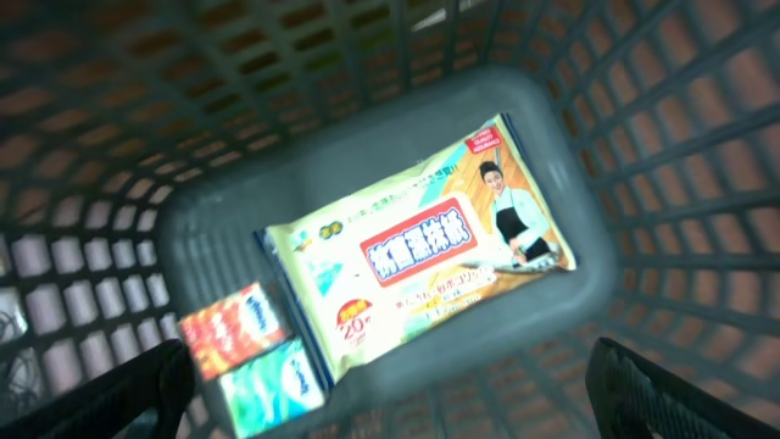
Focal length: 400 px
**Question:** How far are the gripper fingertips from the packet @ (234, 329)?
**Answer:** around 25.5 cm

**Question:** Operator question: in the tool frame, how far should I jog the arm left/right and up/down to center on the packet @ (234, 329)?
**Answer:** left by 12.3 cm; down by 14.4 cm

